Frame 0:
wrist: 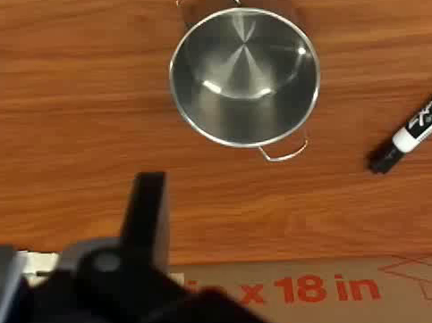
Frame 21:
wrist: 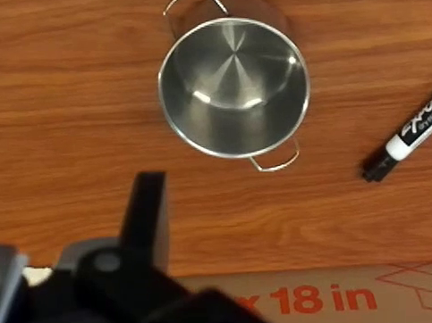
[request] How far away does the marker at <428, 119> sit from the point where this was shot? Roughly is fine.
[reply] 485 millimetres
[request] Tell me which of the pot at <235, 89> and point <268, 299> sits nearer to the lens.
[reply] the pot at <235, 89>
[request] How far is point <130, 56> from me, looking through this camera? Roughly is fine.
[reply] 472 millimetres
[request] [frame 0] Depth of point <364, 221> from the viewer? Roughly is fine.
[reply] 546 millimetres
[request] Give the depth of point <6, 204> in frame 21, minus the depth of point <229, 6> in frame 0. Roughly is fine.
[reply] 111 millimetres
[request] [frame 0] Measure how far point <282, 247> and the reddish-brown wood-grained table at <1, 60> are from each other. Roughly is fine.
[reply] 270 millimetres
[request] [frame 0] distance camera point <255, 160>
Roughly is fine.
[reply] 519 millimetres
